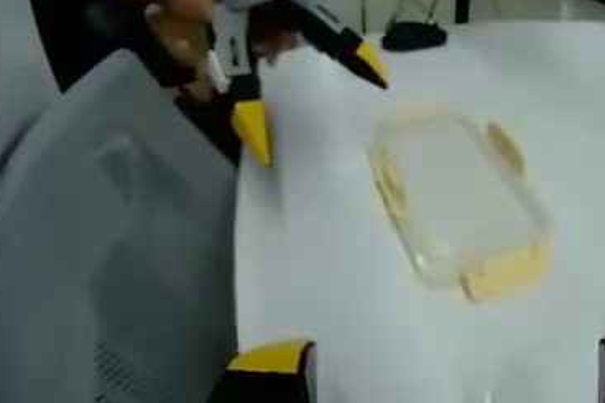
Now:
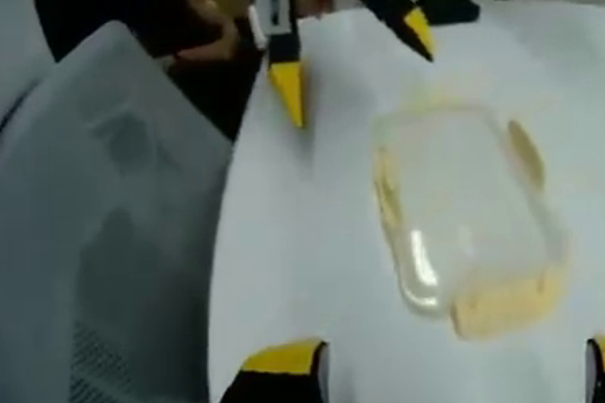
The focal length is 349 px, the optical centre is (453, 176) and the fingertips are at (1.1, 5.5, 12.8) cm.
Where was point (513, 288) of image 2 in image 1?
[510, 256]
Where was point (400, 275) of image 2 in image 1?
[410, 253]
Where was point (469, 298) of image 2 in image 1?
[477, 269]
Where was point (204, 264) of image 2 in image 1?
[225, 274]
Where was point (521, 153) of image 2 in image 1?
[501, 149]
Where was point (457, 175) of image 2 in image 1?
[447, 171]
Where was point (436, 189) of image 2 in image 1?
[431, 183]
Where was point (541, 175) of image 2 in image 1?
[521, 166]
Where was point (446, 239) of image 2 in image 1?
[445, 222]
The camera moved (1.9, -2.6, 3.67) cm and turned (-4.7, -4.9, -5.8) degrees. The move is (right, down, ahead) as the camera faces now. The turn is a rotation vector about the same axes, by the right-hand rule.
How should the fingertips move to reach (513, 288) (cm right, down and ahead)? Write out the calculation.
Same point in image 1: (510, 256)
Lens distortion: small
With the camera's turn undone = (510, 256) rotated by (4.7, 4.9, 5.8) degrees = (533, 234)
Parallax in y = 234 - 288 = -54 px
Pixels from centre = 234 - 176 = 58 px
Depth = (focal length × move down - pixels from centre × move ahead) / parallax = (349 × (-2.6) - 58 × 3.67) / (-54) = (-907.4 - 212.86) / (-54) = -1120.26 / (-54) = 20.7 cm
Right of the camera ≈ 3.7 cm
Down from the camera ≈ 7.0 cm
From the fingertips = (right, down, depth) - fingertips = (3.7, 7.0, 20.7) - (1.1, 5.5, 12.8) = (2.6, 1.5, 7.9) cm
If I closed now, would that point be between the fingertips? no
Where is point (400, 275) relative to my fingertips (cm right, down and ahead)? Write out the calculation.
Same point in image 1: (410, 253)
Lens distortion: small
With the camera's turn undone = (410, 253) rotated by (4.7, 4.9, 5.8) degrees = (434, 220)
Parallax in y = 220 - 275 = -55 px
Pixels from centre = 220 - 176 = 44 px
Depth = (focal length × move down - pixels from centre × move ahead) / parallax = (349 × (-2.6) - 44 × 3.67) / (-55) = (-907.4 - 161.48) / (-55) = -1068.88 / (-55) = 19.4 cm
Right of the camera ≈ -3.1 cm
Down from the camera ≈ 5.7 cm
From the fingertips = (right, down, depth) - fingertips = (-3.1, 5.7, 19.4) - (1.1, 5.5, 12.8) = (-4.2, 0.2, 6.6) cm
If I closed now, would that point be between the fingertips? no
